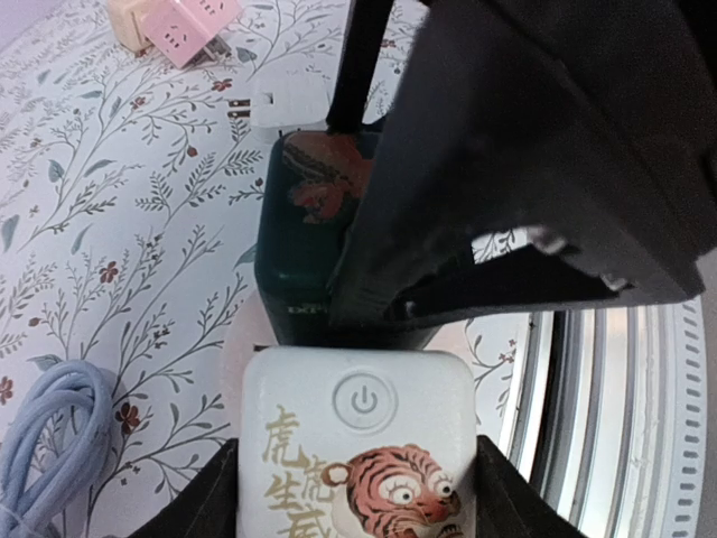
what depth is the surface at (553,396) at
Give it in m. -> 0.188m, roughly.
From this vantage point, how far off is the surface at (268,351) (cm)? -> The depth is 8.7cm.
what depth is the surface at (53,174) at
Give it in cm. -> Maybe 23.0cm.
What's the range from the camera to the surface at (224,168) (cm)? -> Depth: 24.0cm.
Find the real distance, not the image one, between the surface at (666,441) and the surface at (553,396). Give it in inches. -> Close to 3.7in.
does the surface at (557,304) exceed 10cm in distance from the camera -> no
